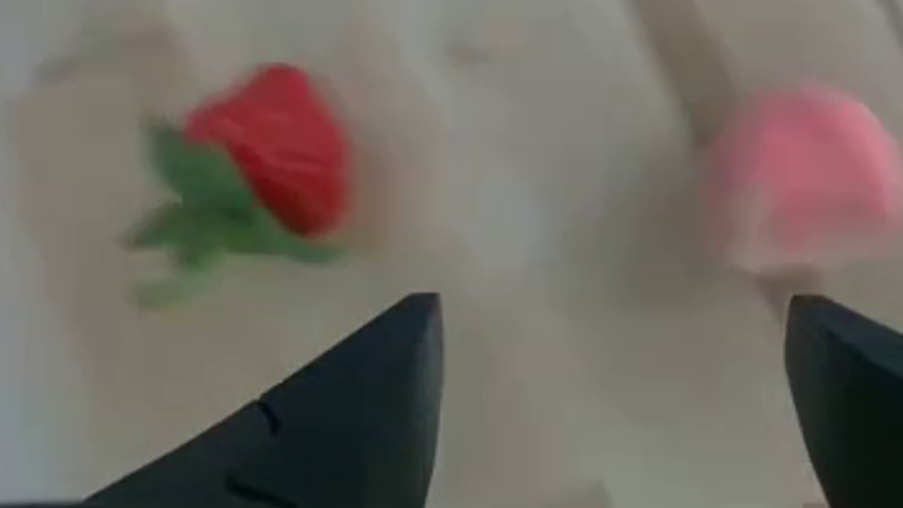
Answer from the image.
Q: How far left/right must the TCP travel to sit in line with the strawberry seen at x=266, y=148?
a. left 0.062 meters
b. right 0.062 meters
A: a
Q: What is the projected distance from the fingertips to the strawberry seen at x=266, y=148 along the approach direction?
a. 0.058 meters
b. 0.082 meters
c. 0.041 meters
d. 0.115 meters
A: c
